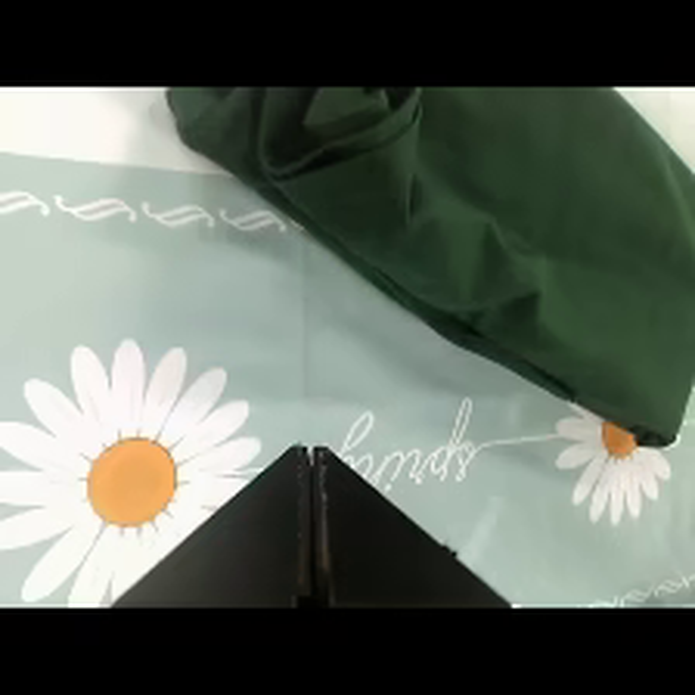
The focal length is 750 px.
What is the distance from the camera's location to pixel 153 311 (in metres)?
0.32

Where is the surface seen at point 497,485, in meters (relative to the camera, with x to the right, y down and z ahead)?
(0.099, 0.071, 0.421)

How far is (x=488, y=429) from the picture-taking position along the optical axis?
1.363ft

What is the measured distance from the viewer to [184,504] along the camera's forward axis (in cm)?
32.7

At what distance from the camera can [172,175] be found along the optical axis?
0.32m

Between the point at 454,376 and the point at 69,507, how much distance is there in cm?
20.6

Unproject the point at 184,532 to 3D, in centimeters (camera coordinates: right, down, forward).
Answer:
(-6.1, 7.6, 32.8)

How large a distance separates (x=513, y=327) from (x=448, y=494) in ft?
0.32

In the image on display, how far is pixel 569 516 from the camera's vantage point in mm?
453

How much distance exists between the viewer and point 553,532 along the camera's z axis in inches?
17.59

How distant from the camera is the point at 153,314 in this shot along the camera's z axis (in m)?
0.32

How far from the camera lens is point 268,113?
0.32m

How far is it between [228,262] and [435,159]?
0.415 ft

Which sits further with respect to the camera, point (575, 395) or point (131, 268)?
point (575, 395)

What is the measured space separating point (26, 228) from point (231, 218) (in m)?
0.09

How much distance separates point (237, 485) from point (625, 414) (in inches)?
9.94

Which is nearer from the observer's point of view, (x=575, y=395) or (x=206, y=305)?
(x=206, y=305)

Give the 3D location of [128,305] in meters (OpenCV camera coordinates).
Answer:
(-0.081, -0.023, 0.309)

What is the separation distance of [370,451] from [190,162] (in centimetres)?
16.3

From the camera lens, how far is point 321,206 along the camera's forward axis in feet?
1.12
